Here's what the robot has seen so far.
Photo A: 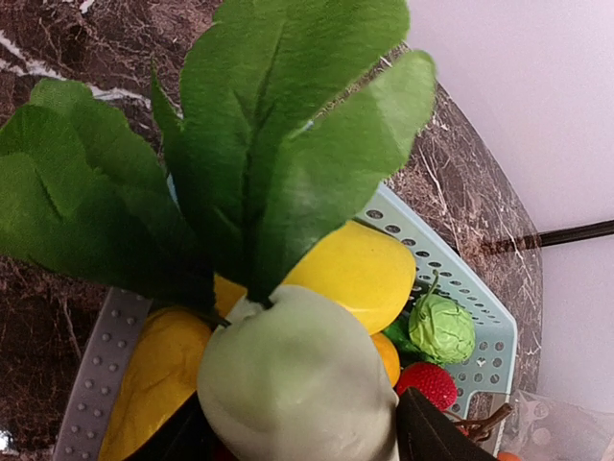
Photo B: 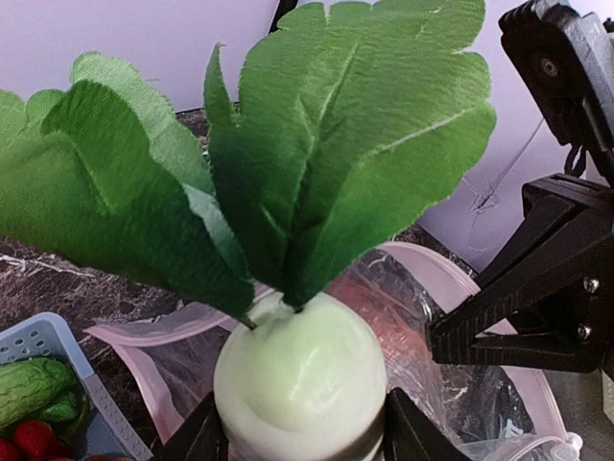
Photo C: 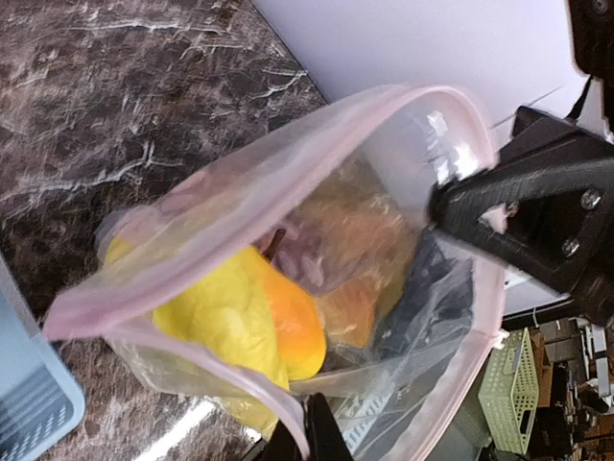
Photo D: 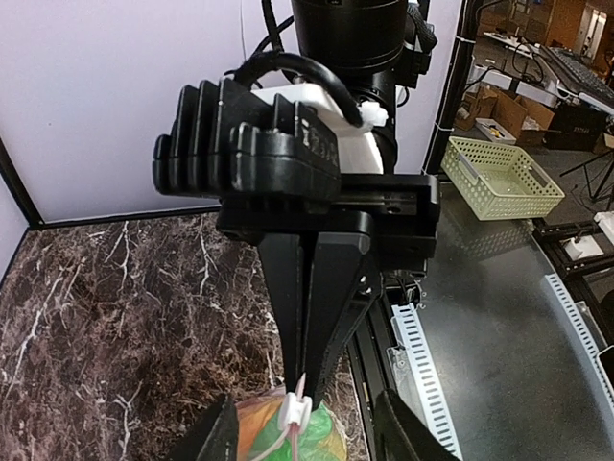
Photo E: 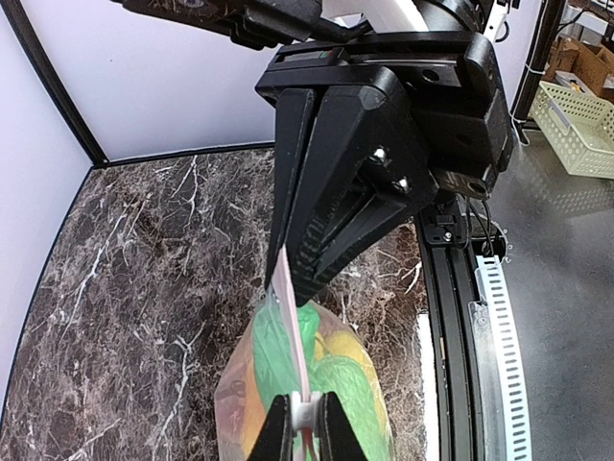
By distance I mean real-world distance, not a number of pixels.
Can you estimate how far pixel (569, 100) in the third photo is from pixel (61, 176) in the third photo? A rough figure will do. 74 centimetres
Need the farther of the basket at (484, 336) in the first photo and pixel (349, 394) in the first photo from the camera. the basket at (484, 336) in the first photo
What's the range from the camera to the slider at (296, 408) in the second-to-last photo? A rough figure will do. 11 centimetres
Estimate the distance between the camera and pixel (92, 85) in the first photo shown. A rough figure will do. 14 centimetres
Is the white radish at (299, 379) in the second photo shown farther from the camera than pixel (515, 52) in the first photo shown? no
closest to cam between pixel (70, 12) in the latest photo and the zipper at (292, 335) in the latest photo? the zipper at (292, 335) in the latest photo
